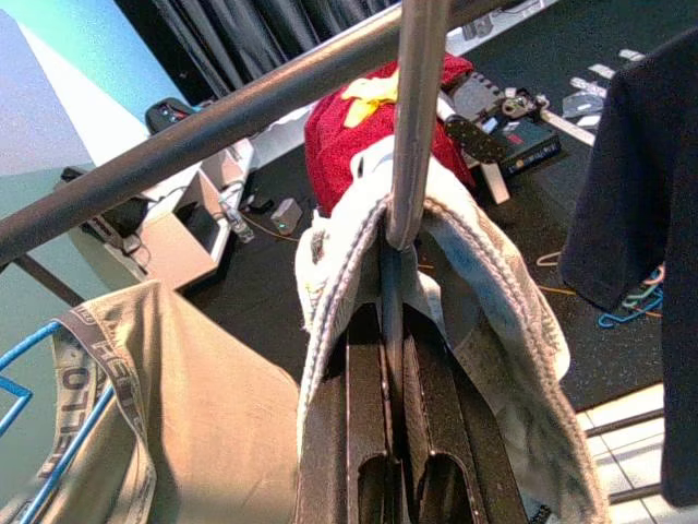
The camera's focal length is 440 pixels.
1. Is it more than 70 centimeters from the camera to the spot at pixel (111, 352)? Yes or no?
no
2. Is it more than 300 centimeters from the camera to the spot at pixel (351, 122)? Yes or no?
no
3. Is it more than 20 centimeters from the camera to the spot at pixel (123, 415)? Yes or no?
yes
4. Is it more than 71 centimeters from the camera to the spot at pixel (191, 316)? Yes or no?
no
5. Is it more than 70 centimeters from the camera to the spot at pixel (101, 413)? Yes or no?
no
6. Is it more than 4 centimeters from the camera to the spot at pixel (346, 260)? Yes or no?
yes
